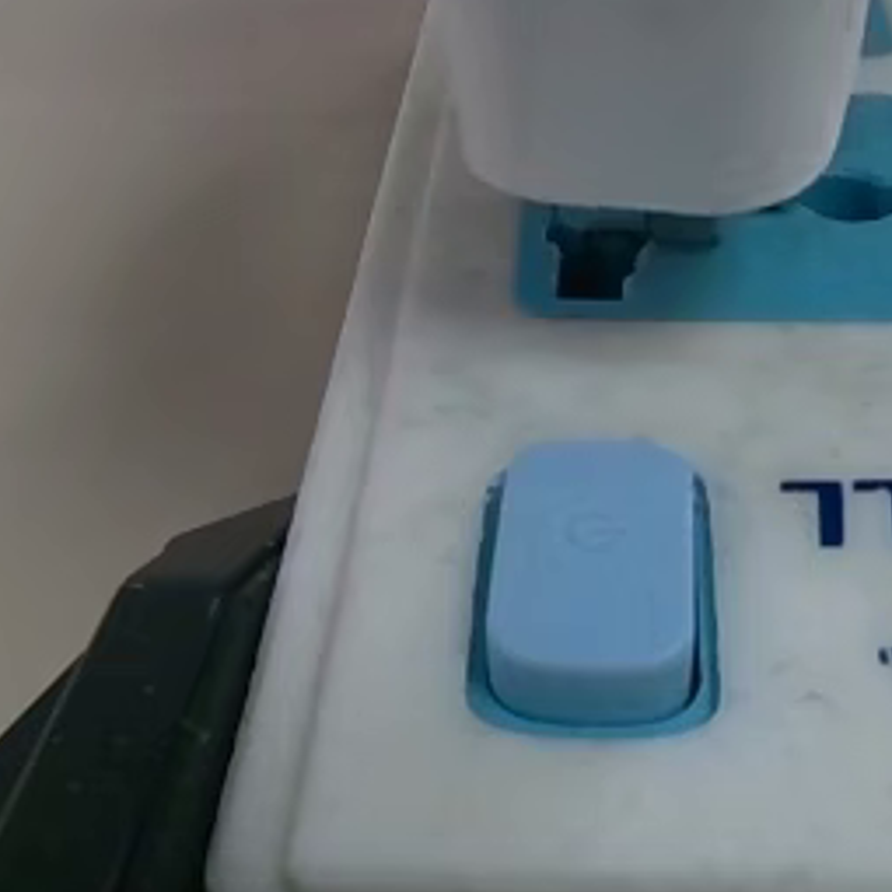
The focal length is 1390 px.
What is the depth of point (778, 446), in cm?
8.6
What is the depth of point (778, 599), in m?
0.08
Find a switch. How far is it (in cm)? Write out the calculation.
Pixel: (592, 589)
Opposite edges: (477, 587), (711, 587)
Size in the image = 711 − 477 = 234 px
True size ≈ 1.3 cm
Distance from the camera = focal length × true size / size in the image = 1390 × 1.3 / 234 = 7.7 cm
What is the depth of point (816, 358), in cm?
9.2
